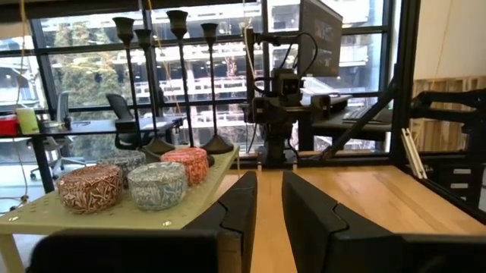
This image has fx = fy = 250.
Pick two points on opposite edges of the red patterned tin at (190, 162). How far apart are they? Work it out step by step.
Actual span: about 5.6 cm
Edge pixels: (176, 149), (205, 175)
Span in the image = sqrt((205 - 176)^2 + (175 - 149)^2) = 39 px
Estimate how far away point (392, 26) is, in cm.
303.8
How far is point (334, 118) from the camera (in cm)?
119.5
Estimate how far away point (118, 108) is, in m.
2.75
